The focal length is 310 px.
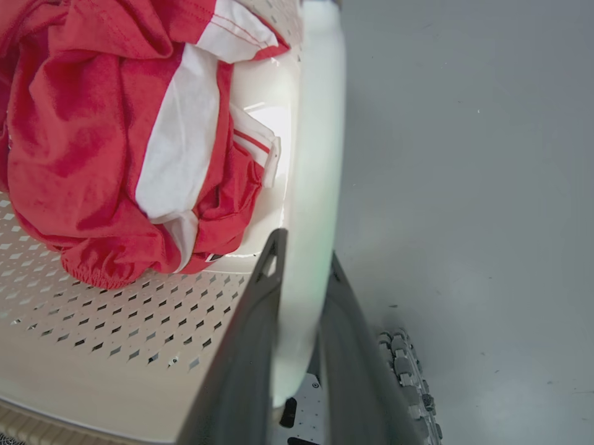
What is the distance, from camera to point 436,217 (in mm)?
472

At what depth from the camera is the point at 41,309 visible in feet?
0.670

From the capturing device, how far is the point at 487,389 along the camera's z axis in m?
0.535

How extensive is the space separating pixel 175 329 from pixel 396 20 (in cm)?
45.9

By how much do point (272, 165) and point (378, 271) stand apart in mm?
319

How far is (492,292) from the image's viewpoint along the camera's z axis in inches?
19.16

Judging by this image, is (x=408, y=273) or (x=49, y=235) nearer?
(x=49, y=235)

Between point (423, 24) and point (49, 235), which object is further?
point (423, 24)

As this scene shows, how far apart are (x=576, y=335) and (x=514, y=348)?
94mm

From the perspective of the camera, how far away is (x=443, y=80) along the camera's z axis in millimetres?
419

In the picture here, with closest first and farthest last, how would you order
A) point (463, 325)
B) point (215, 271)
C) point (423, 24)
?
point (215, 271) < point (423, 24) < point (463, 325)

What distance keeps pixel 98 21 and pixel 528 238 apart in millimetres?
564

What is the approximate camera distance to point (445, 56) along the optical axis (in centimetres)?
41.1

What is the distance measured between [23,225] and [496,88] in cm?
54.5

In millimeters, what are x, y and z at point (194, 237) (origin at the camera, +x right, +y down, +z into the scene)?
(-82, 11, 243)

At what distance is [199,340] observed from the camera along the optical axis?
207mm

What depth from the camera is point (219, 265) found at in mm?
273

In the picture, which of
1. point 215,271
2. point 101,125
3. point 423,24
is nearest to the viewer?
point 101,125

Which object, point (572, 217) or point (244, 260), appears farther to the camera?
point (572, 217)

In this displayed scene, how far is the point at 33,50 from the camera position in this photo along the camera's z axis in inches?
7.81

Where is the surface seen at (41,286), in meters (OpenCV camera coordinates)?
(-0.190, 0.047, 0.219)

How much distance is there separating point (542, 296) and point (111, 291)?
1.911 ft

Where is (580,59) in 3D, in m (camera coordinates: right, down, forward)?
(0.370, -0.212, 0.385)
